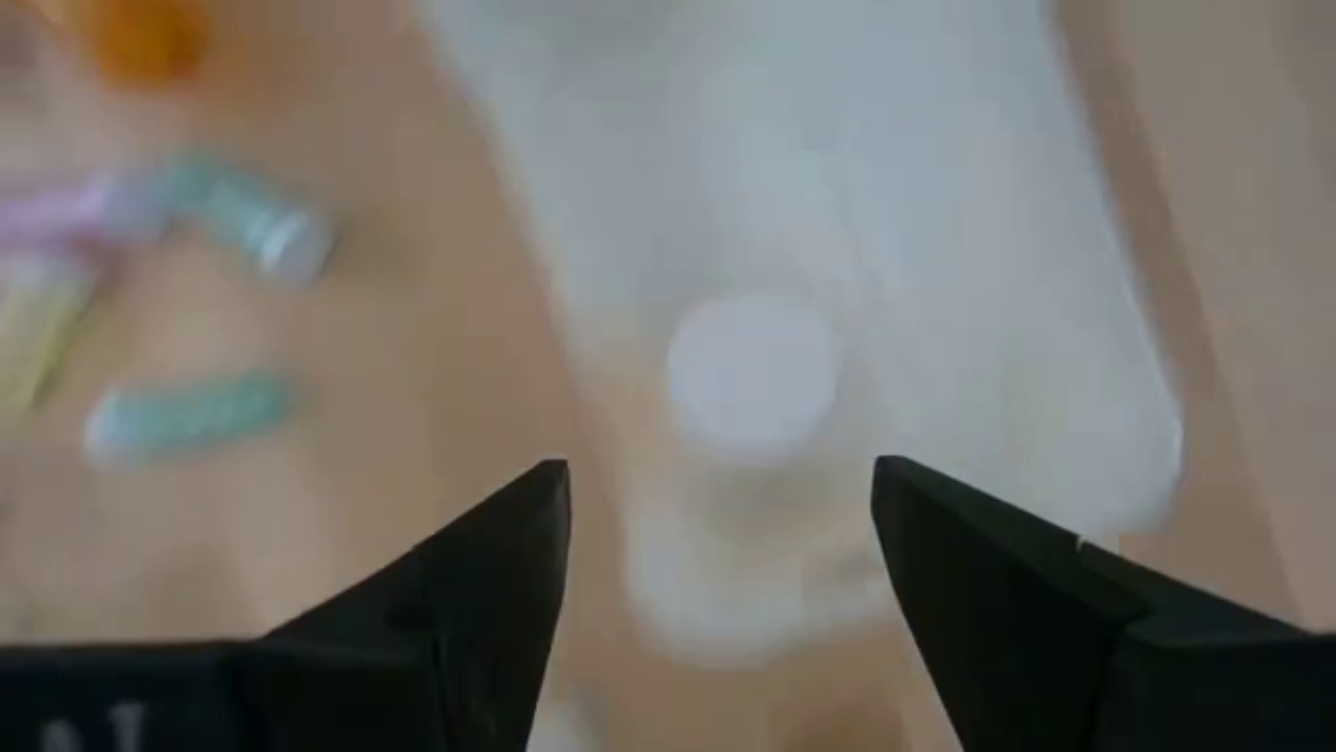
Query: If a laser pointer's dot moved from the orange bottle at column 140, row 38 to the white cap at column 754, row 354 on a screen displaying this picture, would it travel left or right?
Result: right
Query: If the image is turned a quarter turn clockwise, does the white cap at column 754, row 354 end up lower or higher than the orange bottle at column 140, row 38?
Result: lower
